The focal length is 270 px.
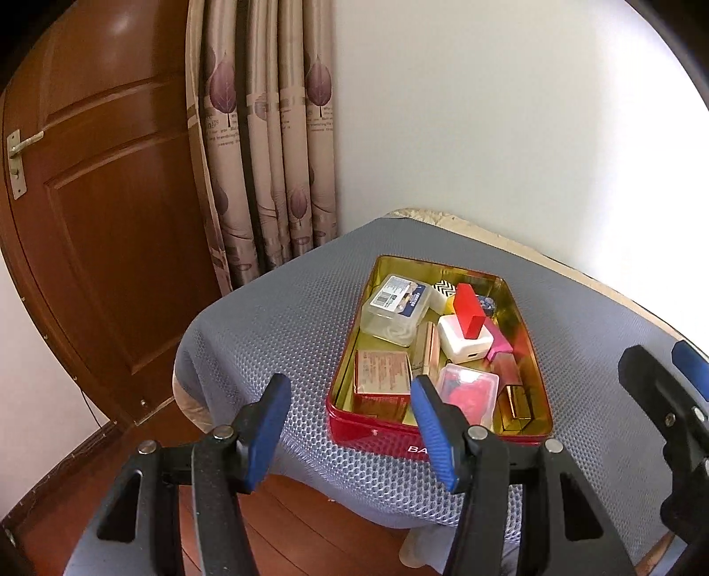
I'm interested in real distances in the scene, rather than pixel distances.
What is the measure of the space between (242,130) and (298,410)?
2.077 feet

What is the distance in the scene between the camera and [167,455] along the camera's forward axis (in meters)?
0.062

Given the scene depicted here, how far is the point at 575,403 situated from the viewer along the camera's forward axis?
0.214m

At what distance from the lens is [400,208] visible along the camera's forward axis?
27.56 inches

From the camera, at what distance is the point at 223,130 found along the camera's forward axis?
0.458m

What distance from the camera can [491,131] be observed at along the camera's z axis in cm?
44.4

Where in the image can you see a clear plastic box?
(395, 310)

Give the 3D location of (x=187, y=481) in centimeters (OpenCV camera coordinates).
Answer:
(-4.9, 5.3, 5.9)

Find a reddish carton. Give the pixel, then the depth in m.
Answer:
[381,383], 0.183 m

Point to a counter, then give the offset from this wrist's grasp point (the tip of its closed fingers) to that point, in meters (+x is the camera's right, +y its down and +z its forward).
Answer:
(284, 319), offset (-0.079, -0.019, 0.192)

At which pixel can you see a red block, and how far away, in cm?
(470, 310), 23.8 cm

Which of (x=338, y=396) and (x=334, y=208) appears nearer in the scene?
(x=338, y=396)

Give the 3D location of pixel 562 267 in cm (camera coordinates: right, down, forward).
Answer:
(46.5, -8.3, 45.7)

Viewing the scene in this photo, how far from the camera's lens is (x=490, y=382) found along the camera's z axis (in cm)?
18.9

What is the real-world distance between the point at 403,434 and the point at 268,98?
2.348 ft

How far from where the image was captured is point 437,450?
76 millimetres

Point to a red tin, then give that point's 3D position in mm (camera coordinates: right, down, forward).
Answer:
(377,432), at (18, 83, 164)

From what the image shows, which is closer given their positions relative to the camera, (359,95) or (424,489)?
(424,489)

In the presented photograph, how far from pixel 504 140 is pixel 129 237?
92.5 centimetres

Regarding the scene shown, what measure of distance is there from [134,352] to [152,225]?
383mm

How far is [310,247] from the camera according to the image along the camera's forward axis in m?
0.814

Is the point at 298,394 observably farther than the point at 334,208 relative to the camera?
No

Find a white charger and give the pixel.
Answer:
[463, 343]
